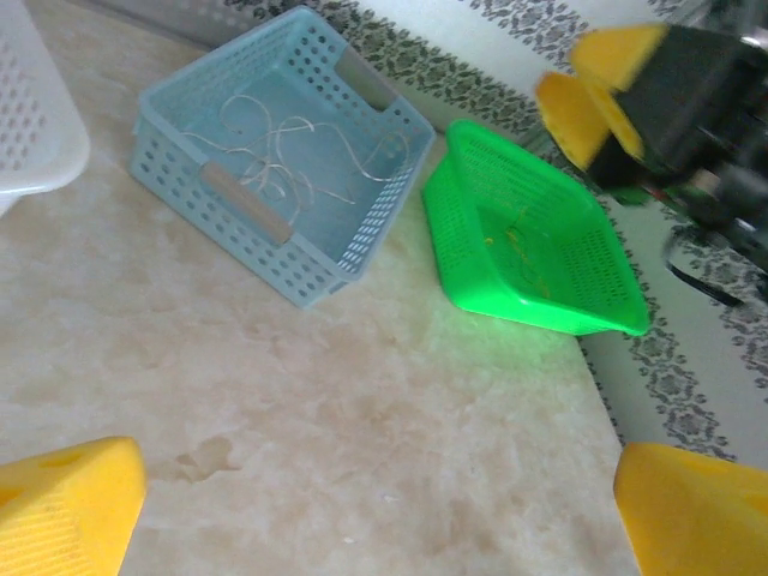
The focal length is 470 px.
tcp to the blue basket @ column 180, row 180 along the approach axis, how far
Roughly 11.9 inches.
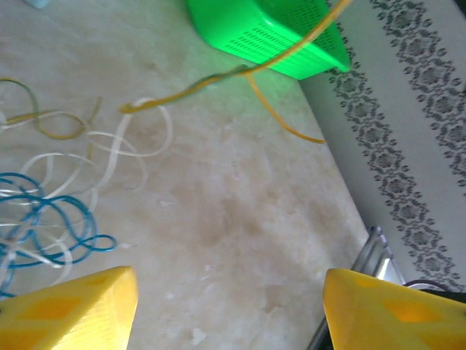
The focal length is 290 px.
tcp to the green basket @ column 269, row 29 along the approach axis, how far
Roughly 13.5 inches.
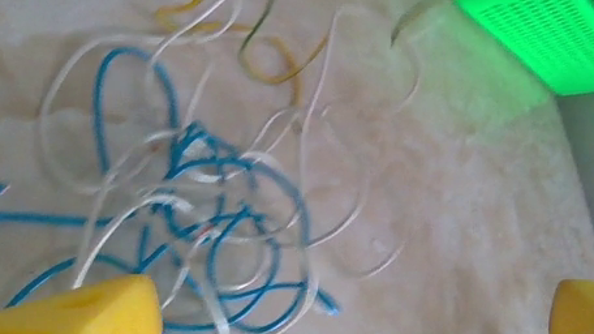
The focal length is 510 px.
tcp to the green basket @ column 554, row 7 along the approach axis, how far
Roughly 13.1 inches.
